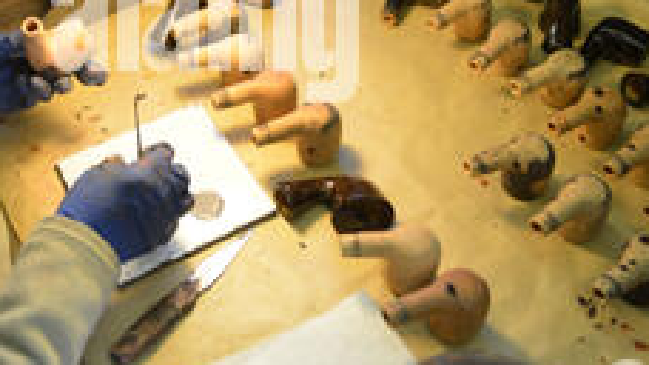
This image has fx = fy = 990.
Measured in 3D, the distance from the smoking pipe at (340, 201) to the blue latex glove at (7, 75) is 359 millimeters.
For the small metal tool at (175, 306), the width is 23 millimeters.
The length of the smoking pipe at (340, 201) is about 112 millimeters.
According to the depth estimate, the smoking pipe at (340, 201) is 936 millimeters from the camera.
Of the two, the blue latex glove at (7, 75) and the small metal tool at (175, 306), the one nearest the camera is the small metal tool.
